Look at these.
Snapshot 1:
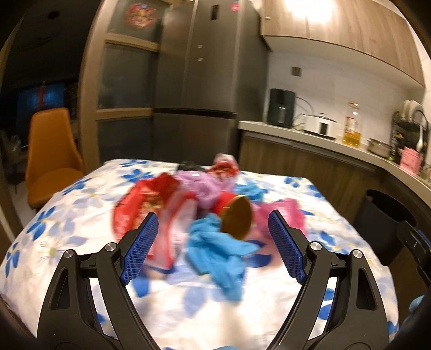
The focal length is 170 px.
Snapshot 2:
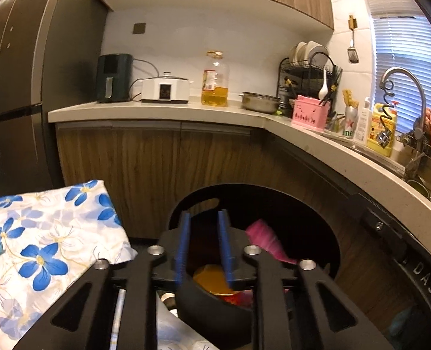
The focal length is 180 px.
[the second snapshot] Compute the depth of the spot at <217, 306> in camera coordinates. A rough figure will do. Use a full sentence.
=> The z-distance from the camera to the spot at <217, 306> is 5 in.
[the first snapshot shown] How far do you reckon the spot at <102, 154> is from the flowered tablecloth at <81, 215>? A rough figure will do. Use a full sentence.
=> The spot at <102, 154> and the flowered tablecloth at <81, 215> are 39 in apart.
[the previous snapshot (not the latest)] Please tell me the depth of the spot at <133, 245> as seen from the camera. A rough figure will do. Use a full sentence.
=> In camera coordinates, the spot at <133, 245> has a depth of 3 in.
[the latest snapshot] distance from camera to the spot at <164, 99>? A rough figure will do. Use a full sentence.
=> The distance from the camera to the spot at <164, 99> is 33 in.
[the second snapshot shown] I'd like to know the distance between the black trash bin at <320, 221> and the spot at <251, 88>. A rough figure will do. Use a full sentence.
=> The Euclidean distance from the black trash bin at <320, 221> to the spot at <251, 88> measures 46 in.
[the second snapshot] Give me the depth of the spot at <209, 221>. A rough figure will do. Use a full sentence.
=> The spot at <209, 221> has a depth from the camera of 12 in.
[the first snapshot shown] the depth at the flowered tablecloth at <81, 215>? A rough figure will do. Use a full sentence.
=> The flowered tablecloth at <81, 215> is at a depth of 9 in.
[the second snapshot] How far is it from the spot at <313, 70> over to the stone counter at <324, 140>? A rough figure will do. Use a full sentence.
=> Going straight from the spot at <313, 70> to the stone counter at <324, 140> covers 32 in.
